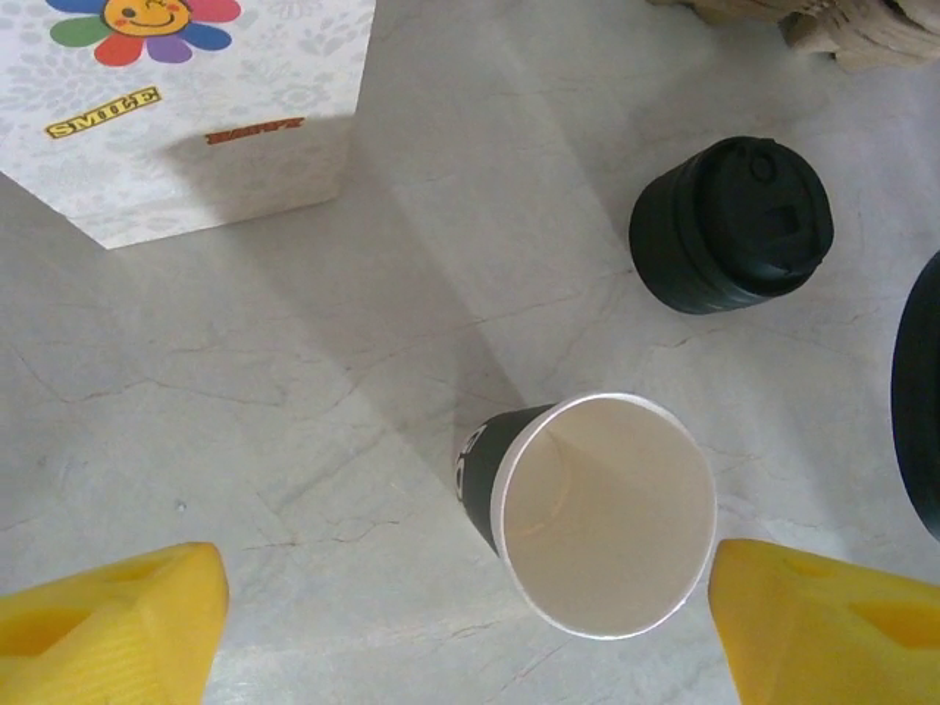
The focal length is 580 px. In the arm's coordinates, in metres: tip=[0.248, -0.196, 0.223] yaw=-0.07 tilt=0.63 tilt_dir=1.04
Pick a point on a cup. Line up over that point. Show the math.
Cup: at (604, 514)
Spot straight below the gripper: (336, 467)
Gap right in the picture ≈ 0.120 m
Gap up in the picture ≈ -0.023 m
Picture right, in the arm's axes = (cos(yaw), sin(yaw)) = (cos(-0.07), sin(-0.07)) = (0.998, -0.070)
Picture up, in the arm's axes = (-sin(yaw), cos(yaw)) = (0.070, 0.998)
Move = gap right · picture right + gap up · picture up = 0.120 · (0.998, -0.070) + (-0.023) · (0.070, 0.998) = (0.118, -0.031) m
New position = tip + move = (0.248, -0.196) + (0.118, -0.031) = (0.366, -0.227) m
Distance to move = √(0.118² + (-0.031)²) = 0.122 m
Already lined up (within 0.02 m)? 0.122 ≥ 0.02, so no
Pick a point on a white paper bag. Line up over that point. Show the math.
White paper bag: at (190, 103)
Spot straight below the gripper: (336, 467)
Gap right in the picture ≈ -0.057 m
Gap up in the picture ≈ 0.118 m
Picture right, in the arm's axes = (cos(yaw), sin(yaw)) = (cos(-0.07), sin(-0.07)) = (0.998, -0.070)
Picture up, in the arm's axes = (-sin(yaw), cos(yaw)) = (0.070, 0.998)
Move = gap right · picture right + gap up · picture up = -0.057 · (0.998, -0.070) + 0.118 · (0.070, 0.998) = (-0.049, 0.122) m
New position = tip + move = (0.248, -0.196) + (-0.049, 0.122) = (0.199, -0.074) m
Distance to move = √((-0.049)² + 0.122²) = 0.131 m
Already lined up (within 0.02 m)? 0.131 ≥ 0.02, so no
